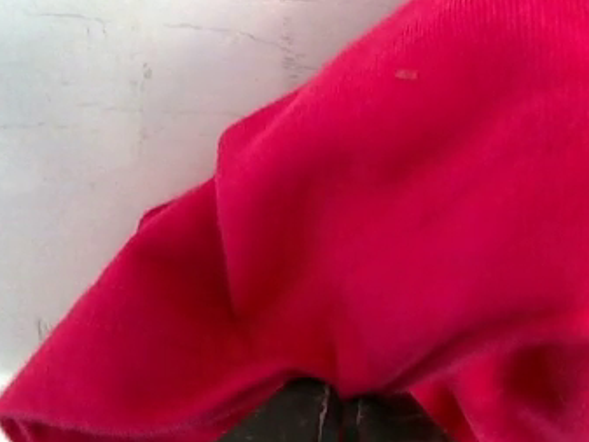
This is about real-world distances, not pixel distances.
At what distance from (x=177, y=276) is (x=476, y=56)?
0.196 ft

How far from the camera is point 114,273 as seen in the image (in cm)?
11.6

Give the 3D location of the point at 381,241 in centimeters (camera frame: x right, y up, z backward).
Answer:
(1.4, -0.3, -10.8)

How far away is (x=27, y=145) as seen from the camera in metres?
0.130

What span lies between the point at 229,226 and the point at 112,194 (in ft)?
0.109

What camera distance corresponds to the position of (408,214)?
0.106 metres

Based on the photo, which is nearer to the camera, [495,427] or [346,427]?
[346,427]

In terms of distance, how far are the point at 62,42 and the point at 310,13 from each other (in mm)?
42

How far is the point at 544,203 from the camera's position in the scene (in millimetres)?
100

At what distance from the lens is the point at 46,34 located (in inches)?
4.79

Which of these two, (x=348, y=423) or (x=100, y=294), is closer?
(x=348, y=423)

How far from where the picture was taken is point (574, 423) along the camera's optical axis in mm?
124

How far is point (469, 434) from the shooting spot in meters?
0.137

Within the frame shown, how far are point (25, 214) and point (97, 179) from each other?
0.050 ft

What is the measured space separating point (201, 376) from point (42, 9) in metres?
0.065

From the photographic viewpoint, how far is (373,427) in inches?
3.54

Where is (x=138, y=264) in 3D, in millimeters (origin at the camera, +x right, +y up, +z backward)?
(-25, -7, -117)

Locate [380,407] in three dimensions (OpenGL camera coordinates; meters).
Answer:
(0.012, -0.027, -0.097)

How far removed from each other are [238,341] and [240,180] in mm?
27

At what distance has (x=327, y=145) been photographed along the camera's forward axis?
105mm

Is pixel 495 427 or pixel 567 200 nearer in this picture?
pixel 567 200
